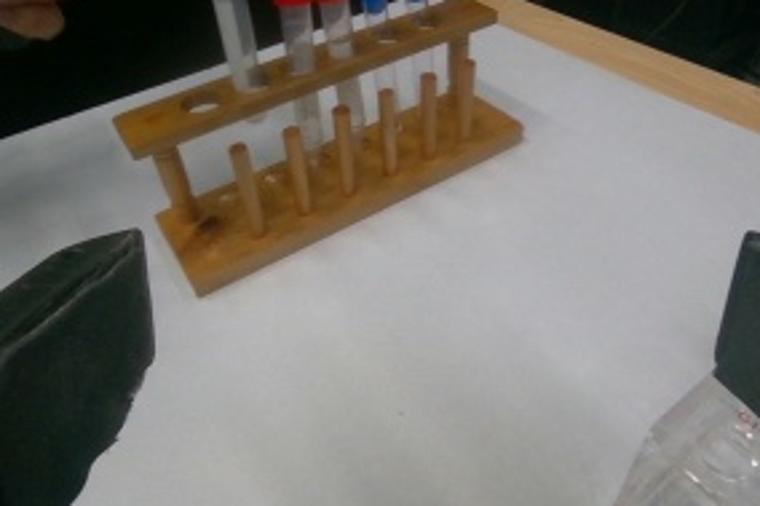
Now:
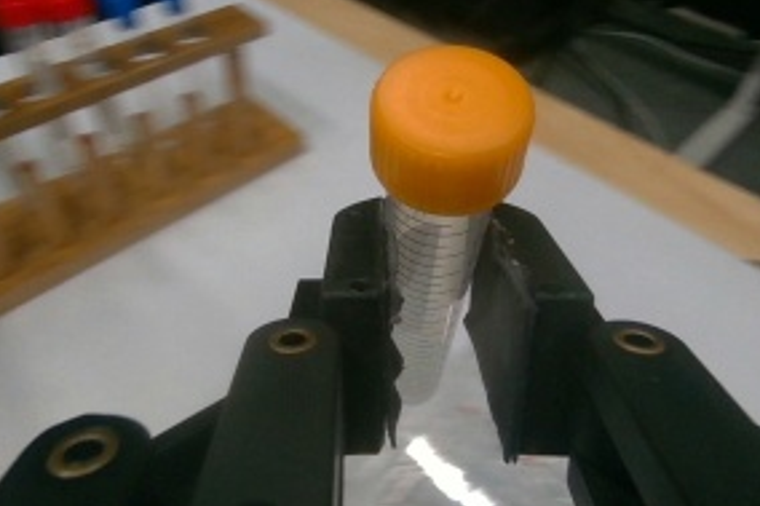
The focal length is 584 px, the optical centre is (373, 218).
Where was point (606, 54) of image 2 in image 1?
out of view
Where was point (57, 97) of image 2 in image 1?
[315, 74]
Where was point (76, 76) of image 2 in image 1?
[331, 55]
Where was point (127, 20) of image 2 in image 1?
[377, 5]
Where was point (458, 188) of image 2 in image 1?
moved
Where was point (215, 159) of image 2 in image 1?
[437, 144]
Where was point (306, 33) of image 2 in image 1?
[509, 36]
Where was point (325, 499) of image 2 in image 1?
on the gripper
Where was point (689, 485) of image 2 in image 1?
on the gripper
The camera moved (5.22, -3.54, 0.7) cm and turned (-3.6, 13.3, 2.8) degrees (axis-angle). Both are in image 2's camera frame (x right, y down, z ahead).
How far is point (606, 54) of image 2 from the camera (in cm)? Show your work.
Match in image 1: out of view, so can't triangulate
Estimated depth ≈ 178.9 cm
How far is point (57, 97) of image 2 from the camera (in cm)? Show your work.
Match in image 1: (315, 74)
Lens distortion: small
With the camera's turn undone = (315, 74) rotated by (3.6, -13.3, -2.8) degrees = (161, 32)
Shift in x = 161 - 57 = 104 px
Pixels from centre = 161 - 373 = -212 px
Depth = (focal length × move right - pixels from centre × move ahead) / shift = (584 × 5.22 - (-212) × 0.7) / 104 = (3048.48 - (-148.4)) / 104 = 3196.88 / 104 = 30.7 cm
